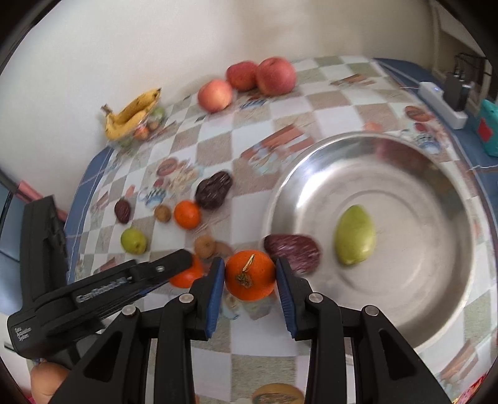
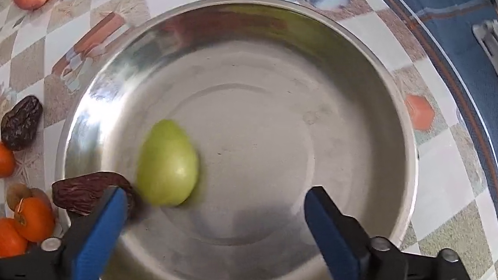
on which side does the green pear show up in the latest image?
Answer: left
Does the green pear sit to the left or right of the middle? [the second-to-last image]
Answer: right
